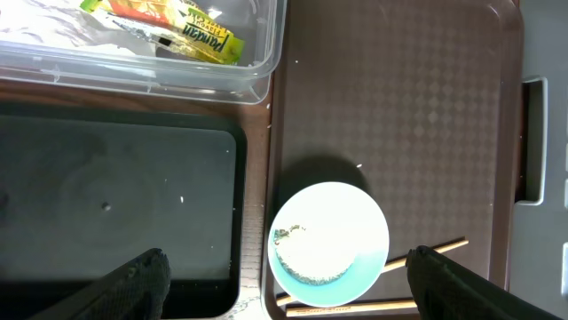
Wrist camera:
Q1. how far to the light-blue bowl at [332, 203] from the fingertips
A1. 21.7 centimetres

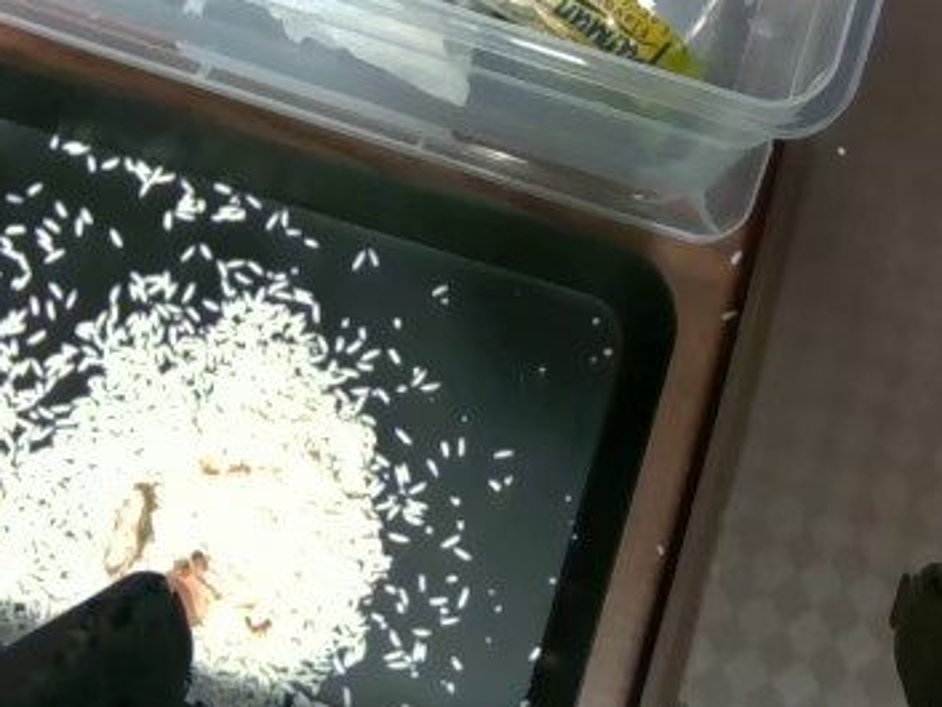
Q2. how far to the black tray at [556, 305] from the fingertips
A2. 21.6 centimetres

